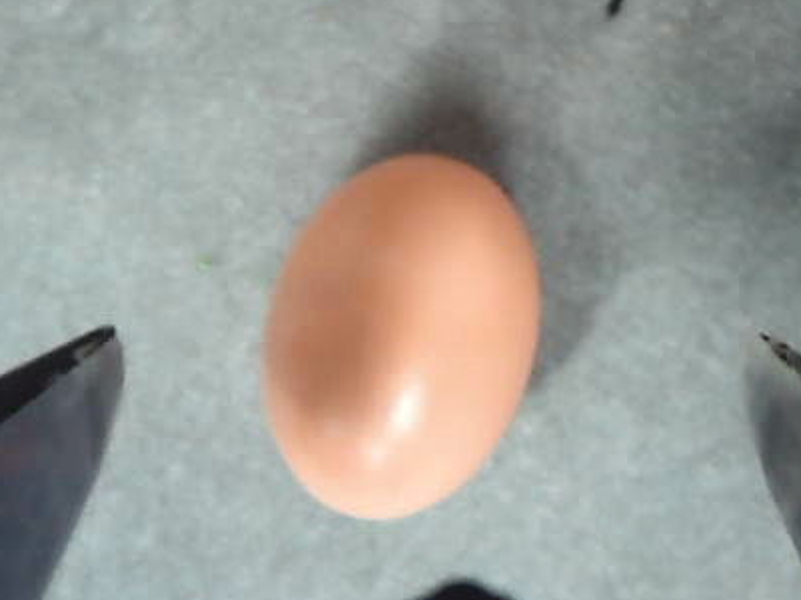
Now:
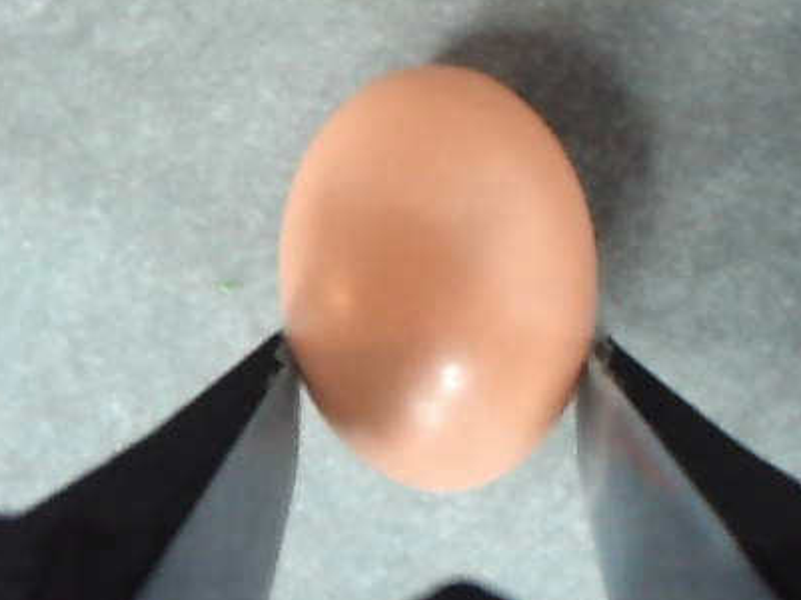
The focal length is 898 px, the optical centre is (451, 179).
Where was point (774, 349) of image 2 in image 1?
[681, 344]
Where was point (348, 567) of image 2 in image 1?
[297, 524]
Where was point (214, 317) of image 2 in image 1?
[193, 290]
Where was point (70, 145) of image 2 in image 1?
[78, 131]
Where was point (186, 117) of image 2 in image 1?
[181, 112]
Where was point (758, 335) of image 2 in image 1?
[667, 331]
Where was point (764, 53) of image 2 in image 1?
[681, 84]
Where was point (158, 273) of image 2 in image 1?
[146, 248]
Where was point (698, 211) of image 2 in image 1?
[620, 218]
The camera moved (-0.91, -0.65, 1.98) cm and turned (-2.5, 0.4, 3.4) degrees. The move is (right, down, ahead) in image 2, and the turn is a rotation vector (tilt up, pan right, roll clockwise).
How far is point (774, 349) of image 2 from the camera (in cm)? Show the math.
Match in image 1: (681, 344)
Lens distortion: small
Corrected for the turn = (681, 344) rotated by (2.5, -0.4, -3.4) degrees = (681, 290)
Parallax in x = 681 − 774 = -93 px
Pixels from centre = 681 − 451 = 230 px
Depth = (focal length × move right − pixels from centre × move ahead) / parallax = (898 × (-0.91) − 230 × 1.98) / (-93) = (-817.18 − 455.4) / (-93) = -1272.58 / (-93) = 13.7 cm
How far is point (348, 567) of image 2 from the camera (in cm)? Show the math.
Match in image 1: (297, 524)
Lens distortion: small
Corrected for the turn = (297, 524) rotated by (2.5, -0.4, -3.4) degrees = (312, 489)
Parallax in y = 489 − 567 = -78 px
Pixels from centre = 489 − 179 = 310 px
Depth = (focal length × move down − pixels from centre × move ahead) / parallax = (898 × (-0.65) − 310 × 1.98) / (-78) = (-583.7 − 613.8) / (-78) = -1197.5 / (-78) = 15.4 cm
